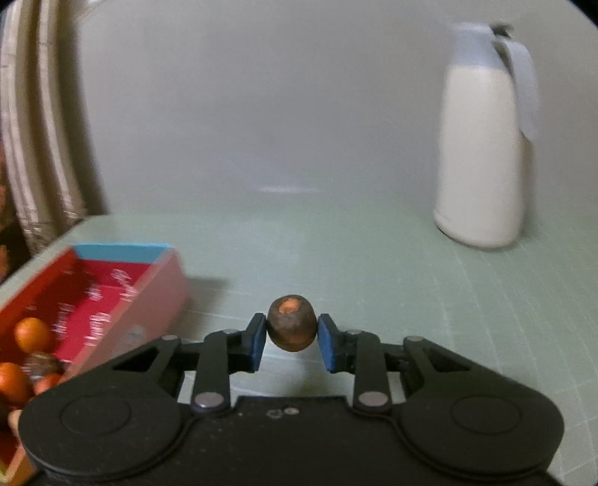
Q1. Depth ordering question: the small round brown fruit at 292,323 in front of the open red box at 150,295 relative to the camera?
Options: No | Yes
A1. Yes

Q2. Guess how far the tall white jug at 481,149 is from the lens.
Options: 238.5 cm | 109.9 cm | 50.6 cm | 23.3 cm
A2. 23.3 cm

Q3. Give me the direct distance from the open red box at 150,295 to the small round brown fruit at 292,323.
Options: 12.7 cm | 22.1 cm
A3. 12.7 cm

